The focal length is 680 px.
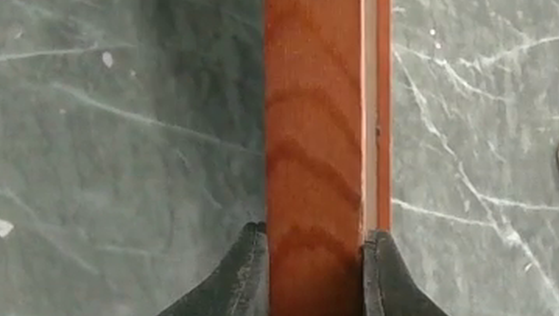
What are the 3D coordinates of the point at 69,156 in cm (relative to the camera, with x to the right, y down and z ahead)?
(-11.4, -0.1, 38.2)

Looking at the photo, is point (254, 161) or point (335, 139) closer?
point (335, 139)

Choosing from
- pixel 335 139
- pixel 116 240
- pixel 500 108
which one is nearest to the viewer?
pixel 335 139

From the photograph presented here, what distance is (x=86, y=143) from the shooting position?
0.385 metres

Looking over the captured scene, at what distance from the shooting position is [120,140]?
39.2 centimetres

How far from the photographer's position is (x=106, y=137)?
389 millimetres

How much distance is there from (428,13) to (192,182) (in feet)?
0.685

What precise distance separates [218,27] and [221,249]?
135 mm

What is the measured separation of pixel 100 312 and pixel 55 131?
0.105m

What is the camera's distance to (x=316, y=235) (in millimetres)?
123

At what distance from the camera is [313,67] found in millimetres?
122

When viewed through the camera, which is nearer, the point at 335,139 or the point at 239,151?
the point at 335,139

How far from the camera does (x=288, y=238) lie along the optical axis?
0.407 feet

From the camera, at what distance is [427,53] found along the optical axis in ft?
1.567

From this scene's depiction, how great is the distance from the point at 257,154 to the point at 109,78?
0.099 m

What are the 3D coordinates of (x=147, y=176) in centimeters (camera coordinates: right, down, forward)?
(-7.5, 1.1, 39.9)

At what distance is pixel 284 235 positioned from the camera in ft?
0.408

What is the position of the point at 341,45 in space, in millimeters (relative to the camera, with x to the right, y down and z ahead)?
(11, -20, 121)

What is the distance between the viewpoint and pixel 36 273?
381mm

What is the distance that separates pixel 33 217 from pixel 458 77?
302 millimetres

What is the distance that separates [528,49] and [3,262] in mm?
398

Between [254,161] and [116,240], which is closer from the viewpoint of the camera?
[116,240]

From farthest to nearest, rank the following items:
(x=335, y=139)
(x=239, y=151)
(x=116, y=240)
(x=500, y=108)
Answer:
(x=500, y=108)
(x=239, y=151)
(x=116, y=240)
(x=335, y=139)
